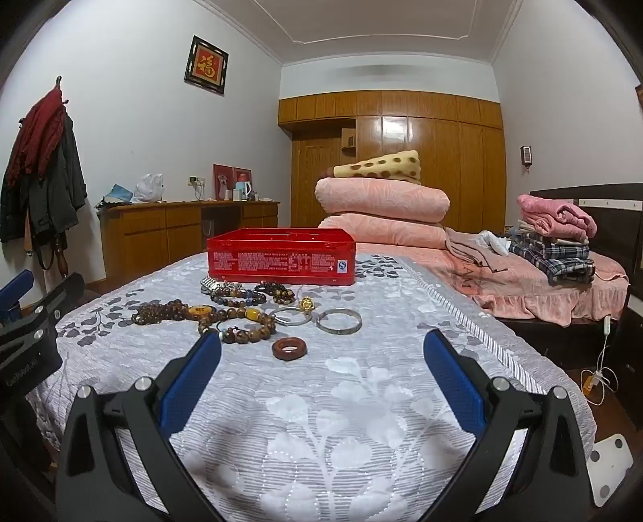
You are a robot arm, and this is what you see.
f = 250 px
The spot at pixel (267, 124) sits 3.33m from the camera.
Between the spot at pixel (362, 124) and the spot at pixel (381, 390), the more distant from the lens is the spot at pixel (362, 124).
The spot at pixel (494, 85) is at a depth of 2.40m.
The spot at pixel (508, 168) has a depth from the camera of 2.60m.
Between the spot at pixel (127, 333) and the spot at pixel (160, 256), the object deeper in the scene is the spot at pixel (160, 256).
The straight-line distance between the spot at pixel (508, 168) and the spot at pixel (160, 256) is 4.21m.
